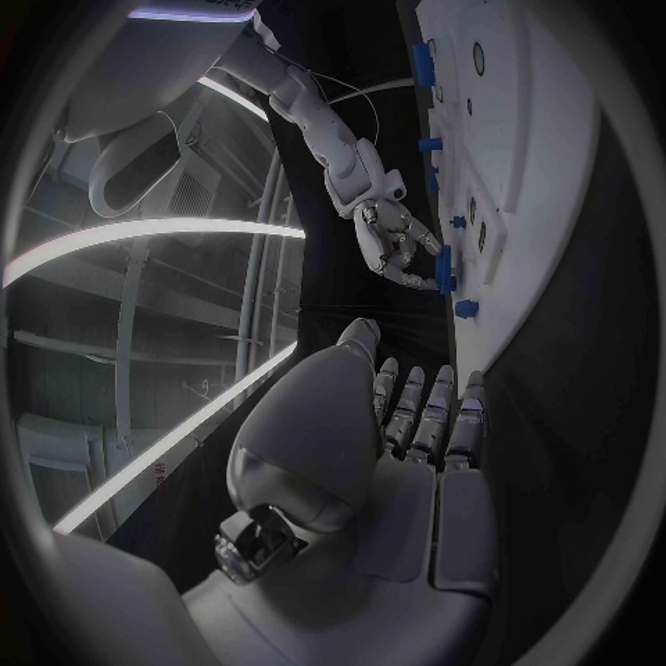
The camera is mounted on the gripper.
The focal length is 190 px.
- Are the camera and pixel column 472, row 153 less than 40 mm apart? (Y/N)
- N
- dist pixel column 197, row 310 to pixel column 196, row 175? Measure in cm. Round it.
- 163 cm
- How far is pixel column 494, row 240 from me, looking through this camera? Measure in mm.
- 89 mm
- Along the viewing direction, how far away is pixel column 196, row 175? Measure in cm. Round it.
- 187 cm
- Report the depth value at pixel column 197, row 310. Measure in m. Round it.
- 1.76 m
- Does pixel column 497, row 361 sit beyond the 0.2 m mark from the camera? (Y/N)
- N
